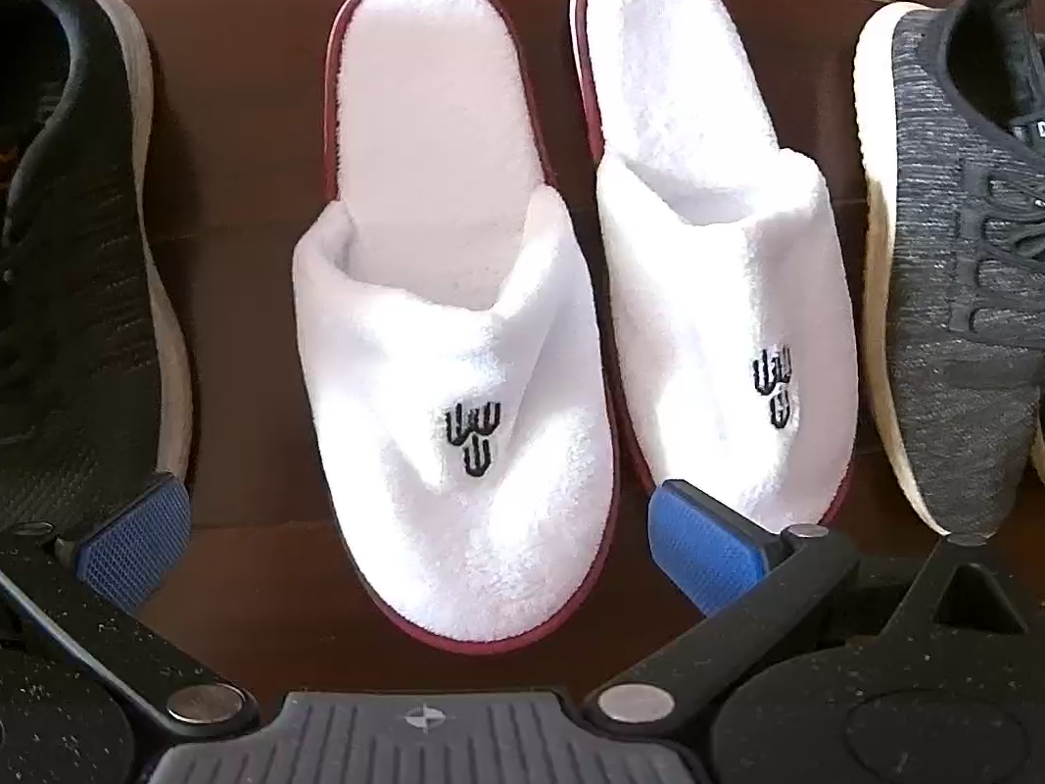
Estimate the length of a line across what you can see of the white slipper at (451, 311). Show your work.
True size ≈ 10.7 cm
Edge pixels: (298, 333), (592, 291)
Apparent size = √((592 − 298)² + (333 − 291)²) = 297 px
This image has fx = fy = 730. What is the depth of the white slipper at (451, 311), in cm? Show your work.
Depth = focal length × true size ÷ apparent size = 730 × 10.7 ÷ 297 = 26.3 cm
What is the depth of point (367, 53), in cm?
28.6
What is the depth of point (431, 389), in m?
0.244
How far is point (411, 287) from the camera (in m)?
0.262
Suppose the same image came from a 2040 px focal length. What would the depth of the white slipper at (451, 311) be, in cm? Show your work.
Depth = focal length × true size ÷ apparent size = 2040 × 10.7 ÷ 297 = 73.5 cm
